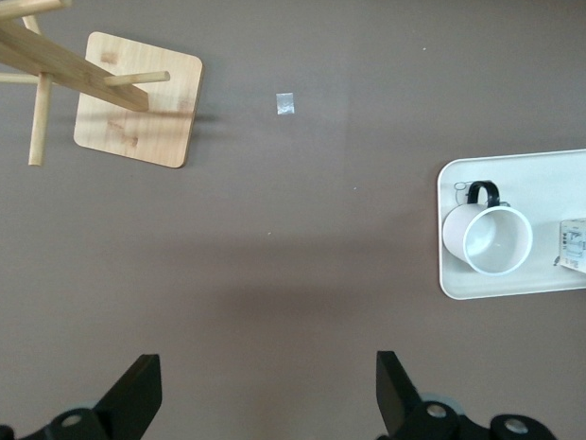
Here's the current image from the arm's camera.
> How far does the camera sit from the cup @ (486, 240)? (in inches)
22.3 in.
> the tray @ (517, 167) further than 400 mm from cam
Yes.
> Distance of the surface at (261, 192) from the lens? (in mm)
549 mm.
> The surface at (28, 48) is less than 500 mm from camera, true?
Yes.
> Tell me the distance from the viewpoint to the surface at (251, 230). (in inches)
21.9 in.
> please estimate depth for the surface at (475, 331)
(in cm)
58.8 cm.
